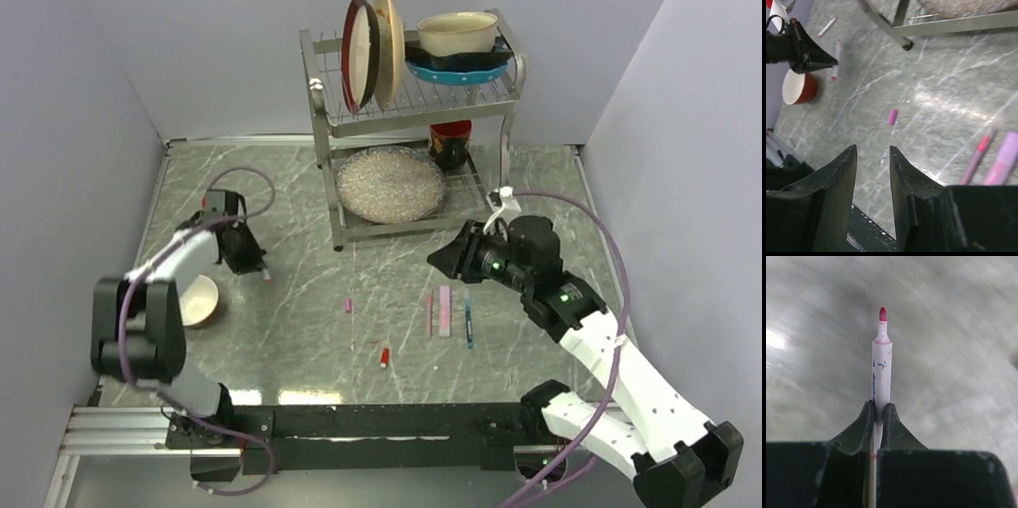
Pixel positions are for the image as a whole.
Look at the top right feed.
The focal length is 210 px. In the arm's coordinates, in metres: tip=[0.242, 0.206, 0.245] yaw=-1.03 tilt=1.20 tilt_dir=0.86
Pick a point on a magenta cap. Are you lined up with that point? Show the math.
Magenta cap: pixel (892, 116)
Going straight down, the gripper lands at: (969, 161)
Error right in the image ≈ -0.140 m
Error up in the image ≈ 0.092 m
Image right, in the arm's axes = (cos(yaw), sin(yaw)) = (cos(-1.03), sin(-1.03)) = (0.515, -0.857)
Image up, in the arm's axes = (-sin(yaw), cos(yaw)) = (0.857, 0.515)
Move = error right × image right + error up × image up = -0.140 × (0.515, -0.857) + 0.092 × (0.857, 0.515) = (0.007, 0.167) m
Goal = tip + move = (0.242, 0.206) + (0.007, 0.167) = (0.249, 0.373) m
Distance to move = √(0.007² + 0.167²) = 0.167 m
Lined up (within 0.02 m)? 0.167 ≥ 0.02, so no
